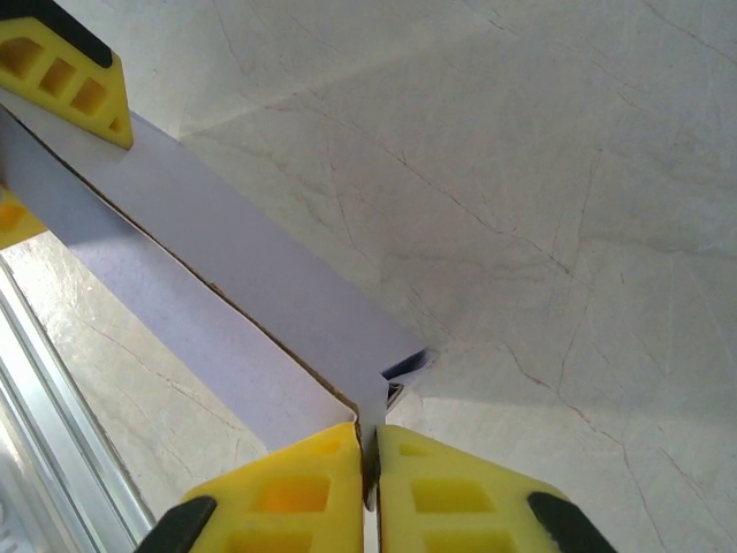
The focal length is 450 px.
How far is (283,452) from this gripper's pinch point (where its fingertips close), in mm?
22

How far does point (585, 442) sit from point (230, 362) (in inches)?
7.03

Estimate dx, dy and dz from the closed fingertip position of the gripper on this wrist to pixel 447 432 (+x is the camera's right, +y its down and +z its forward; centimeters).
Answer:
(4.1, 4.3, 13.5)

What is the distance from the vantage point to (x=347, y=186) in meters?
0.24

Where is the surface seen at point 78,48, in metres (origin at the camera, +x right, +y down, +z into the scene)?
(-0.081, -0.066, 0.128)

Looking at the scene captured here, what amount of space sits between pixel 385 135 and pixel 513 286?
0.334ft

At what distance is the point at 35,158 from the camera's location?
4.88 inches

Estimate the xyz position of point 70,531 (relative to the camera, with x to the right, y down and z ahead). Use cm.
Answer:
(-19.3, 16.8, 29.7)

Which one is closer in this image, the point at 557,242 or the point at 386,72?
the point at 557,242

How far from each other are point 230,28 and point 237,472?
0.27 metres

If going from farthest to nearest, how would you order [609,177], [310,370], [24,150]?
[609,177] → [24,150] → [310,370]

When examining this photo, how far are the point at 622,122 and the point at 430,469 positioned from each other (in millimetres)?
200

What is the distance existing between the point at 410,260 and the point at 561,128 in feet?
0.31

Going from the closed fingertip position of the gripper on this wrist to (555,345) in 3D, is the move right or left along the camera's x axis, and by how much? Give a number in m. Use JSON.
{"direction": "right", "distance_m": 0.090}

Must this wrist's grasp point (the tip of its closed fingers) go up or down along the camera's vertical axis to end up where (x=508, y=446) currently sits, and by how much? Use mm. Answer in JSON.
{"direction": "down", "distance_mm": 47}

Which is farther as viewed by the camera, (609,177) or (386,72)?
(386,72)

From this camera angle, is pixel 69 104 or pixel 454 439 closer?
pixel 69 104

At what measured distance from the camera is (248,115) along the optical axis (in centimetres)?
26.2

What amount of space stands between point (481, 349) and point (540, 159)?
9.6 cm

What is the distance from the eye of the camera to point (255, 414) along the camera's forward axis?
10.6 cm

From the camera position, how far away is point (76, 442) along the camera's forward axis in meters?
0.30

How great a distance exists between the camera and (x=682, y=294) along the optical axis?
0.650 feet

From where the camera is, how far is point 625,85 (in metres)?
0.20

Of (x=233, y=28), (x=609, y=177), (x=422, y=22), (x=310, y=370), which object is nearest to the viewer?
(x=310, y=370)

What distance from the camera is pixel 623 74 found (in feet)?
0.68

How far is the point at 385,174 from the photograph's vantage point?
0.24 m

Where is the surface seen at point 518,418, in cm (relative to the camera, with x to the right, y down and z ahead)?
(7.5, 6.8, 21.8)
